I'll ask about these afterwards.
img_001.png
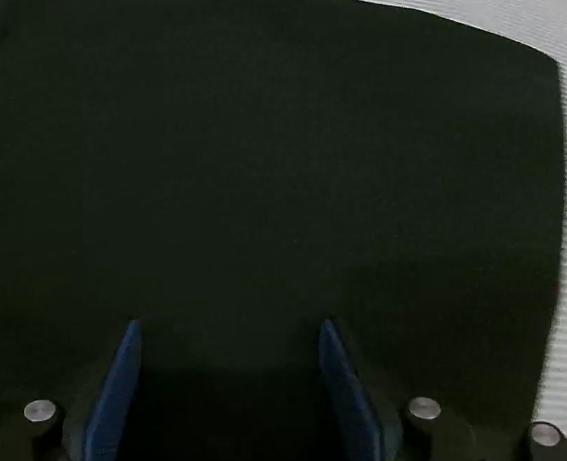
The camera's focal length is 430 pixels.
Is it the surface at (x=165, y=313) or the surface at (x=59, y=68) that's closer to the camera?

The surface at (x=165, y=313).

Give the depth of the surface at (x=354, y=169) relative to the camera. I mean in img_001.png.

Roughly 0.148 m.

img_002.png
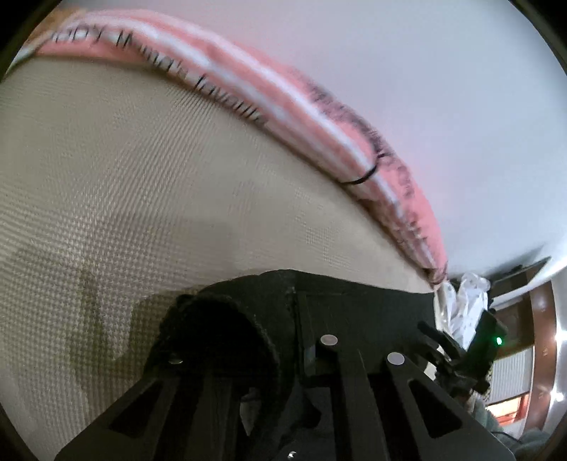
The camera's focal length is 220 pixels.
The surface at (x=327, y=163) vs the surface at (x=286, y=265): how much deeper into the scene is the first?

Roughly 0.058 m.

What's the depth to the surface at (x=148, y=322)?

Roughly 0.090 m.

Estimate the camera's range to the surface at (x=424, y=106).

Roughly 0.307 m.

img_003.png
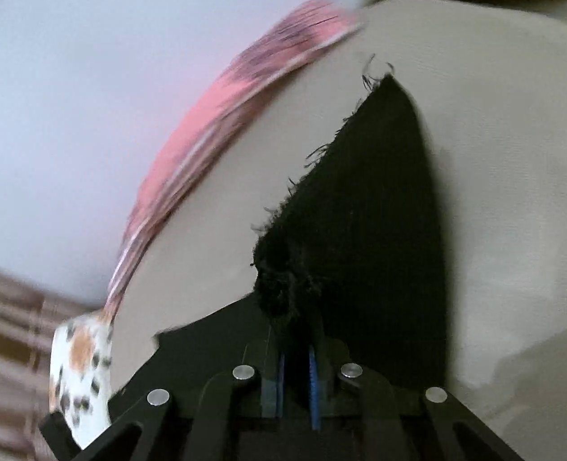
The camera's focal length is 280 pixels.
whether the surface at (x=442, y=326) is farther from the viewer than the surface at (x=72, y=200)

No.

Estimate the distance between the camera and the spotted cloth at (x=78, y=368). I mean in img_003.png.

Roughly 0.676 m.

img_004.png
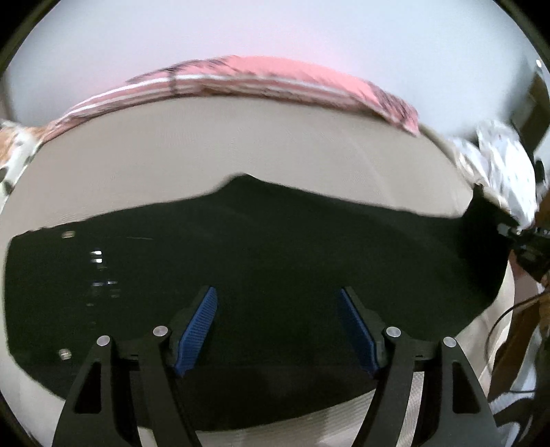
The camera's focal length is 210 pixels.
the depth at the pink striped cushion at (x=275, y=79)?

Roughly 0.341 m.

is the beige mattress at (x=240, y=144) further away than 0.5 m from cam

No.

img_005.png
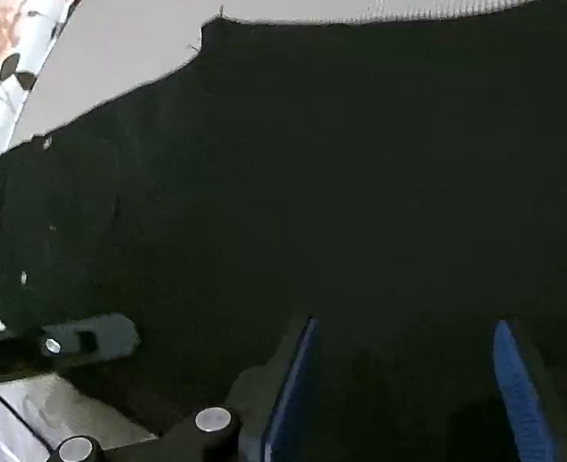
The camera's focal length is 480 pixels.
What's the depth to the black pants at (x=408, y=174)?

Roughly 0.180 m.

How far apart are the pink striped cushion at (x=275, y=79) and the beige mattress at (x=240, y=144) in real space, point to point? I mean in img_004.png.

Roughly 0.191 m.

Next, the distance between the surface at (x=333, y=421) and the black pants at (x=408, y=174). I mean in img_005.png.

Roughly 0.098 m.

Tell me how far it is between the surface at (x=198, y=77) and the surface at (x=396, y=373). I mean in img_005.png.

Roughly 0.221 m.

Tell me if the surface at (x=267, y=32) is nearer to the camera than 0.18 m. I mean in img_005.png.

No.

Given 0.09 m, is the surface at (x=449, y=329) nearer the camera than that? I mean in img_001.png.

No.

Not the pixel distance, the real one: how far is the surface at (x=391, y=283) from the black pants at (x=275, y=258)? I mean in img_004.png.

Roughly 0.133 m.

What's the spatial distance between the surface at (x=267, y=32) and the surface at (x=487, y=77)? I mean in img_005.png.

Roughly 0.144 m.

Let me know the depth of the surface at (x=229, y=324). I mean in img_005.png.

Roughly 0.215 m.

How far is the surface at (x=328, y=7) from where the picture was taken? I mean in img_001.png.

Roughly 0.174 m.

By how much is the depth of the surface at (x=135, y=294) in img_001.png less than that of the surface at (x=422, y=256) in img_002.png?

0.268 m.

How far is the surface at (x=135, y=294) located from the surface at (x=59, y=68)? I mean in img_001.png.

Roughly 0.106 m.

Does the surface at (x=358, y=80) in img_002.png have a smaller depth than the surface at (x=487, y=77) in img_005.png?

No.

